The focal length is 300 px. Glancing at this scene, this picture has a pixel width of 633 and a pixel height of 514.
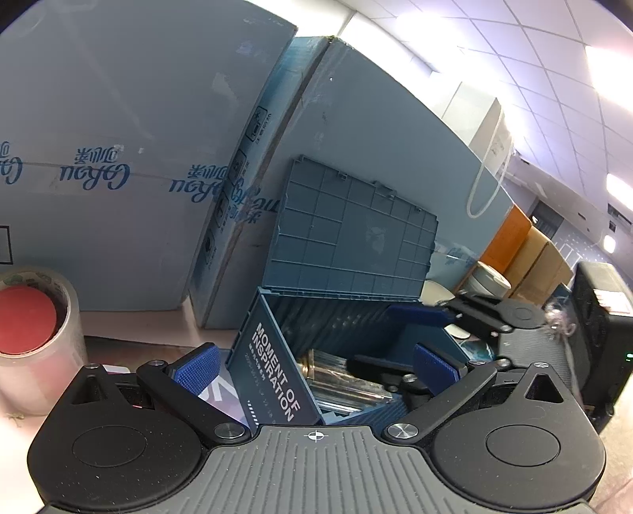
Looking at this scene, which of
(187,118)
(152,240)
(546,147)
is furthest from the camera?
(546,147)

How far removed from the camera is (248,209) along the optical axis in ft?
0.699

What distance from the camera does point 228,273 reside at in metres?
0.242

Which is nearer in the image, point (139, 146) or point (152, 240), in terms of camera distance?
point (139, 146)

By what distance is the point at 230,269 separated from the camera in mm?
240

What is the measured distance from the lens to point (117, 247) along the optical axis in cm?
19.7

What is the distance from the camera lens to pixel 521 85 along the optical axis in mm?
2346

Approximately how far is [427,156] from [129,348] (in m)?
0.329

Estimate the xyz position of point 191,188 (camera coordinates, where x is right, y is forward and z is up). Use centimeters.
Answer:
(-9.6, 20.3, 6.5)

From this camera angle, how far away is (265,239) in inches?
9.28

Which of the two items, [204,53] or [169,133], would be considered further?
[169,133]

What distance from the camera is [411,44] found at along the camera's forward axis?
124.11 inches

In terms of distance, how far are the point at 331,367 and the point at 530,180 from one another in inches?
246.20

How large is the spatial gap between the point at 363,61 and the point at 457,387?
0.687ft

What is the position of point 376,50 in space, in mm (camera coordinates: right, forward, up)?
(829, 3256, 3181)

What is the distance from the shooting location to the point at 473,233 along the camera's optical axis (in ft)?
1.388

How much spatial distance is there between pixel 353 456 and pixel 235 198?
7.99 inches

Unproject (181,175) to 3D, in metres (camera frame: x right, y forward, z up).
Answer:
(-0.099, 0.192, 0.072)

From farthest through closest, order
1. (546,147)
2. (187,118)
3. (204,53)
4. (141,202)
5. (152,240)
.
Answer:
1. (546,147)
2. (152,240)
3. (141,202)
4. (187,118)
5. (204,53)

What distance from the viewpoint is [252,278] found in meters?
0.256

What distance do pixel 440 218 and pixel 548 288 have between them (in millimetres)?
625

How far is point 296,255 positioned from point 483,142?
29.2cm

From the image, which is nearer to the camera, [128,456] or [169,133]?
[128,456]
